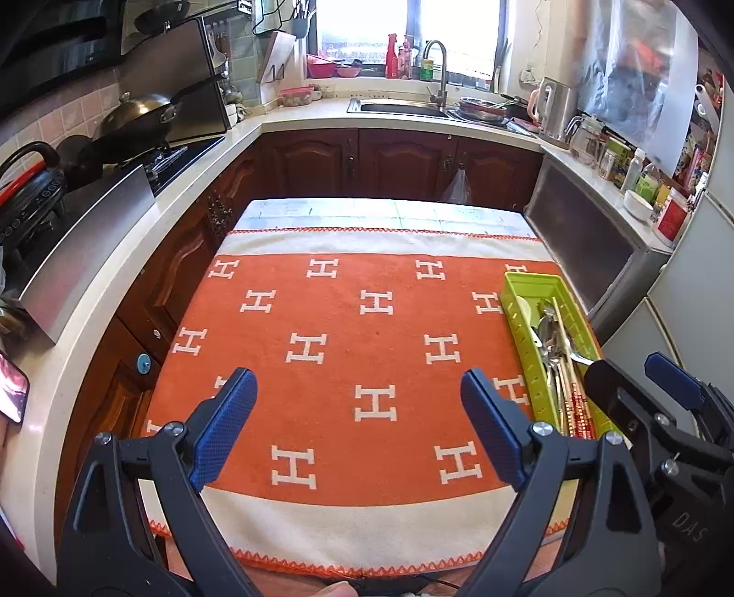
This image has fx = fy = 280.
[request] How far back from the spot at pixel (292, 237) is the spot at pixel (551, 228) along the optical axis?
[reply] About 360 millimeters.
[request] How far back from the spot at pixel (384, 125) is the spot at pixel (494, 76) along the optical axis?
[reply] About 284 millimeters.
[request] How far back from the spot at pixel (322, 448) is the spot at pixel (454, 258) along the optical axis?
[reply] About 215 millimeters.
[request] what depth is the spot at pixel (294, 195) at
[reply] About 1058 millimeters.
